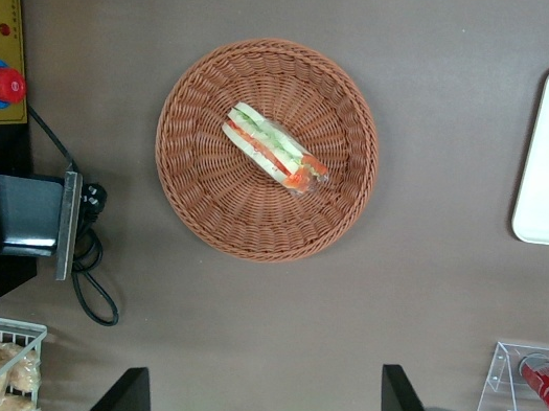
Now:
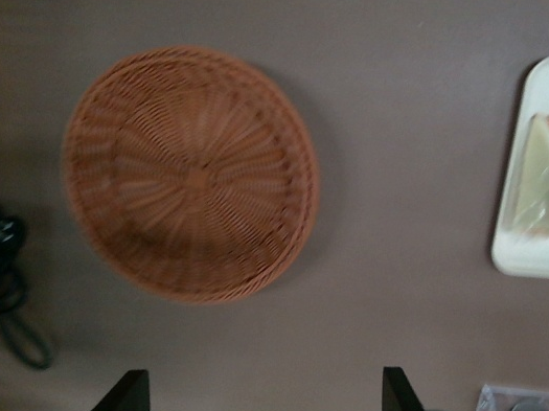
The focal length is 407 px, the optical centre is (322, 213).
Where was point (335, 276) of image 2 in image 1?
[380, 243]
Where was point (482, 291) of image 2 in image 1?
[503, 258]
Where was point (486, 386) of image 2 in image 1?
[501, 341]
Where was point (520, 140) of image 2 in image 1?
[539, 130]
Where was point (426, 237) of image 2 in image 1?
[458, 211]
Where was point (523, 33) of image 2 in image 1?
[545, 42]
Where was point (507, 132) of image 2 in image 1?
[529, 123]
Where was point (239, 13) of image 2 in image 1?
[312, 12]
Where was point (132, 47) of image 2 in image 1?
[216, 37]
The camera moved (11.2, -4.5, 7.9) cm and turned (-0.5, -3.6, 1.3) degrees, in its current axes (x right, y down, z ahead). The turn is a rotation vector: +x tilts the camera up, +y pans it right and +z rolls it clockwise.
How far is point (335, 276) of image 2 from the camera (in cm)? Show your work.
Same point in image 1: (380, 243)
Lens distortion: small
Corrected for the turn = (380, 243) rotated by (0.5, 3.6, -1.3) degrees = (407, 238)
Parallax in x = 407 - 335 = 72 px
Pixels from centre = 407 - 322 = 85 px
Depth = (focal length * move right - pixels from centre * move ahead) / parallax = (407 * 11.2 - 85 * 7.9) / 72 = (4558.4 - 671.5) / 72 = 3886.9 / 72 = 54.0 cm
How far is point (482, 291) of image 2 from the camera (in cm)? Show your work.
Same point in image 1: (503, 258)
Lens distortion: small
Corrected for the turn = (503, 258) rotated by (0.5, 3.6, -1.3) degrees = (535, 251)
Parallax in x = 535 - 482 = 53 px
Pixels from centre = 535 - 322 = 213 px
Depth = (focal length * move right - pixels from centre * move ahead) / parallax = (407 * 11.2 - 213 * 7.9) / 53 = (4558.4 - 1682.7) / 53 = 2875.7 / 53 = 54.3 cm
